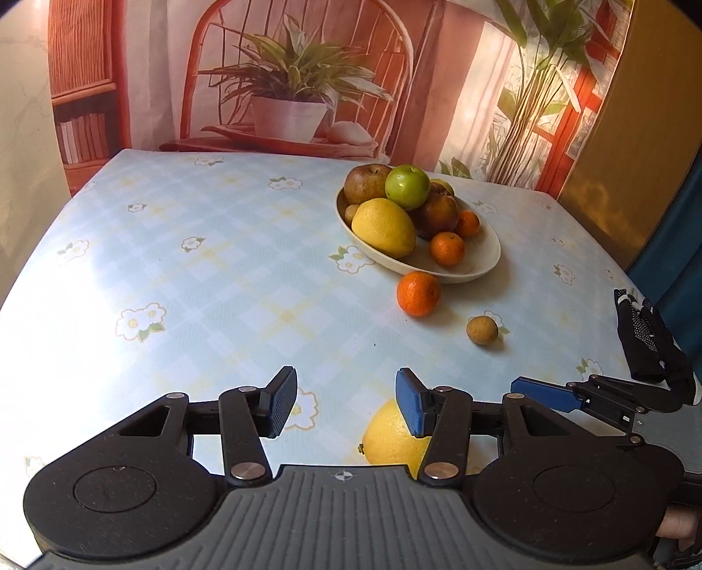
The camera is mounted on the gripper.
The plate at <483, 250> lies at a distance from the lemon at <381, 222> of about 5.8 inches.
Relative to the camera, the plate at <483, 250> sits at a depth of 14.0 inches.
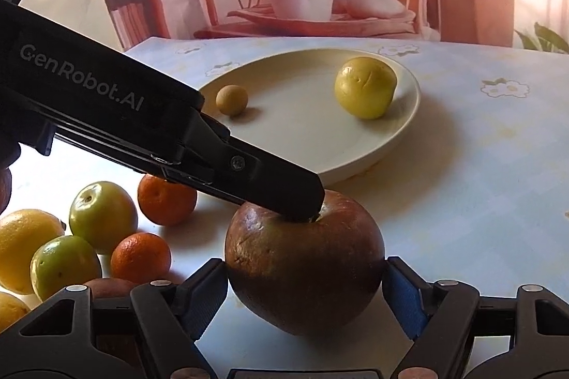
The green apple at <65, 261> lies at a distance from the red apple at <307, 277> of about 5.4 inches.
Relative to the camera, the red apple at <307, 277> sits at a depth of 4.6 inches.
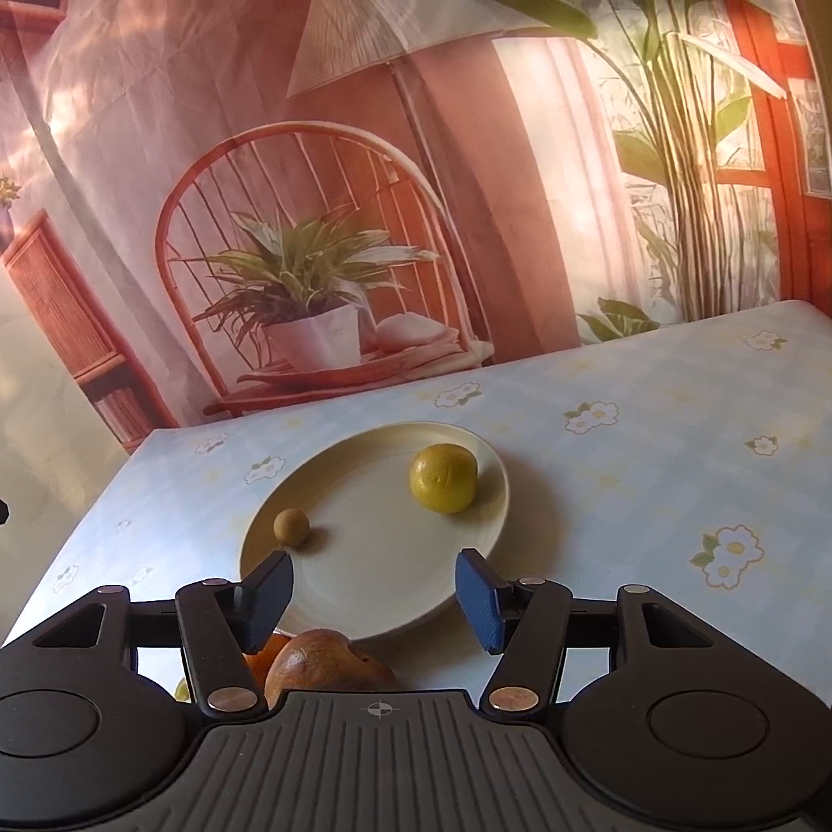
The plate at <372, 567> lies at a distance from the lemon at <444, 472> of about 3.1 inches.
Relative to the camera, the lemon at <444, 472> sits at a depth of 11.8 inches.
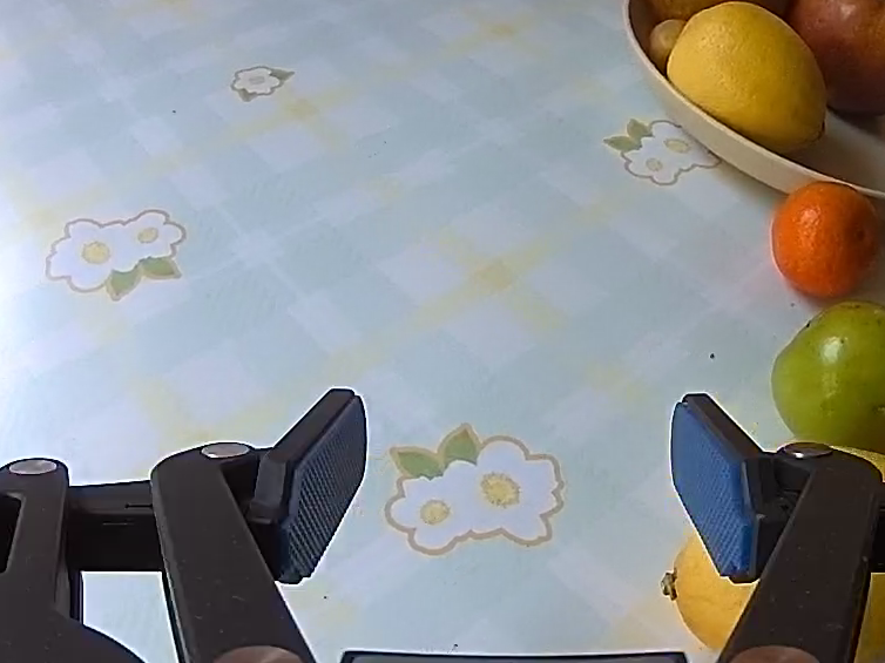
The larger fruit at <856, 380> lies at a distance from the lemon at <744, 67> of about 5.2 inches.
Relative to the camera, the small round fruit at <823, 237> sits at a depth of 10.6 inches.
